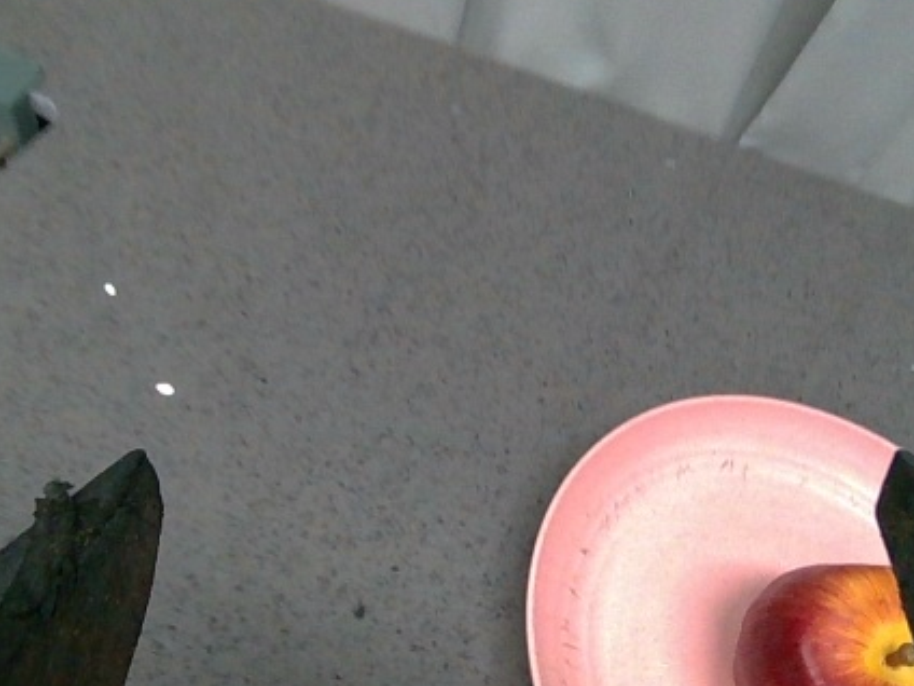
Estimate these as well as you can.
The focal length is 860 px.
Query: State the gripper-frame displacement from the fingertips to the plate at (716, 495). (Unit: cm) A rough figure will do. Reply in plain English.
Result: 12 cm right, 19 cm down and 21 cm forward in the gripper frame.
